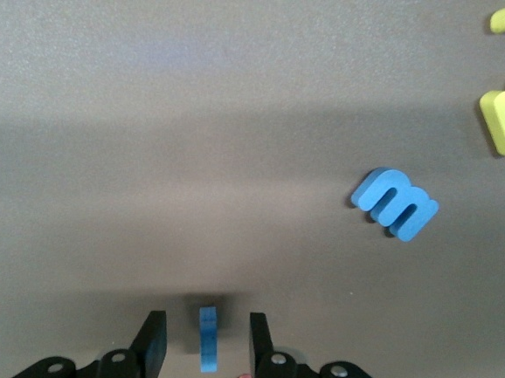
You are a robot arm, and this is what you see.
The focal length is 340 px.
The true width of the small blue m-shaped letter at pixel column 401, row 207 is 1 in.
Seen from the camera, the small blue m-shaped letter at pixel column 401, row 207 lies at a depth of 6 in.
